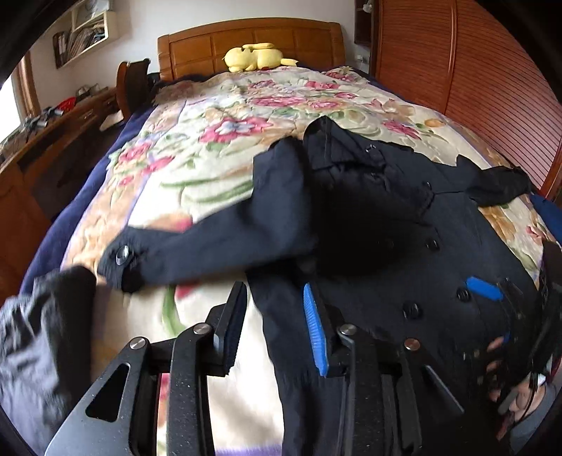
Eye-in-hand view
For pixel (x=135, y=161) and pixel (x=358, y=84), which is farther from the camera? Pixel (x=358, y=84) sits farther back.
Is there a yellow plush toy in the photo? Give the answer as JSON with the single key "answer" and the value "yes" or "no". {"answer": "yes"}
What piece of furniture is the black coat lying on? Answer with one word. Bed
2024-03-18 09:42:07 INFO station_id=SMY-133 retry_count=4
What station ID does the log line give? The station ID in the log line is SMY-133.
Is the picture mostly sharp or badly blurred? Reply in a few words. Mostly sharp
